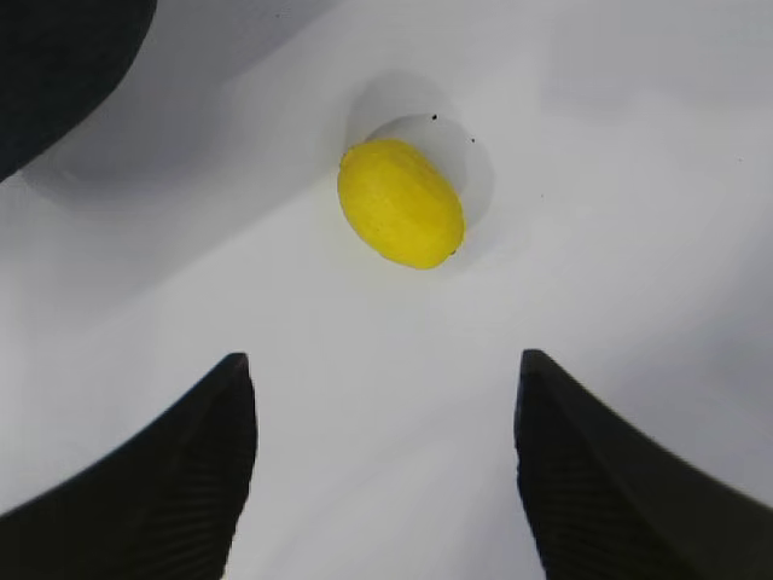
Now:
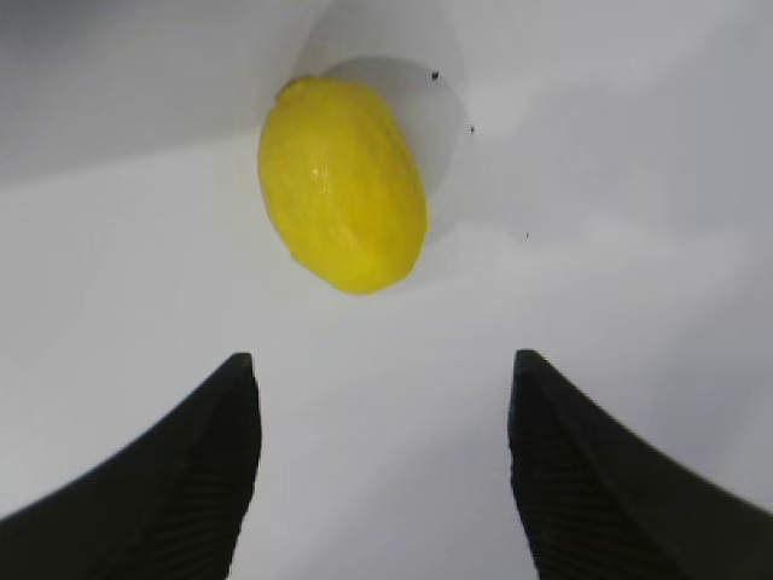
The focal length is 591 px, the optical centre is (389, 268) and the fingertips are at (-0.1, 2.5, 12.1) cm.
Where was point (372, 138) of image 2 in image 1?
[408, 166]
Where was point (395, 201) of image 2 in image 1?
[433, 199]
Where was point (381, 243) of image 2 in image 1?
[433, 230]
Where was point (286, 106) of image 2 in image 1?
[347, 167]
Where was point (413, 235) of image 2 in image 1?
[455, 221]
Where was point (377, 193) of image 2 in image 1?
[420, 198]
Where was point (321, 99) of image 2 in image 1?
[368, 154]
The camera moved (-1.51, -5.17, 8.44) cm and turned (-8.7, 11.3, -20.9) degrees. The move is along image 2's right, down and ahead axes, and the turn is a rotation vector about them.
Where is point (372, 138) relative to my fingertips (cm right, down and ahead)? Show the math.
Same point in image 1: (408, 166)
Lens distortion: small
Corrected for the turn = (408, 166) rotated by (8.7, -11.3, 20.9) degrees = (345, 64)
Disparity in y = 64 − 138 = -74 px
Pixels from centre = 64 − 268 = -204 px
Depth = (focal length × move down − pixels from centre × move ahead) ÷ disparity = (591 × (-5.17) − (-204) × 8.44) ÷ (-74) = (-3055.47 − (-1721.76)) ÷ (-74) = -1333.71 ÷ (-74) = 18.0 cm
Right of the camera = (x − centre x) × depth ÷ focal length = (372 − 389) × 18.0 ÷ 591 = -0.5 cm
Down from the camera = (y − centre y) × depth ÷ focal length = (138 − 268) × 18.0 ÷ 591 = -4.0 cm
From the fingertips = (right, down, depth) − fingertips = (-0.5, -4.0, 18.0) − (-0.1, 2.5, 12.1) = (-0.4, -6.5, 5.9) cm
Is that point where the fingertips would close? no
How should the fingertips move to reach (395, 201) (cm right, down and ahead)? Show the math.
Same point in image 1: (433, 199)
Lens distortion: small
Corrected for the turn = (433, 199) rotated by (8.7, -11.3, 20.9) degrees = (357, 107)
Disparity in y = 107 − 201 = -94 px
Pixels from centre = 107 − 268 = -161 px
Depth = (focal length × move down − pixels from centre × move ahead) ÷ disparity = (591 × (-5.17) − (-161) × 8.44) ÷ (-94) = (-3055.47 − (-1358.84)) ÷ (-94) = -1696.63 ÷ (-94) = 18.0 cm
Right of the camera = (x − centre x) × depth ÷ focal length = (395 − 389) × 18.0 ÷ 591 = 0.2 cm
Down from the camera = (y − centre y) × depth ÷ focal length = (201 − 268) × 18.0 ÷ 591 = -2.0 cm
From the fingertips = (right, down, depth) − fingertips = (0.2, -2.0, 18.0) − (-0.1, 2.5, 12.1) = (0.3, -4.5, 5.9) cm
Is that point where the fingertips would close? no
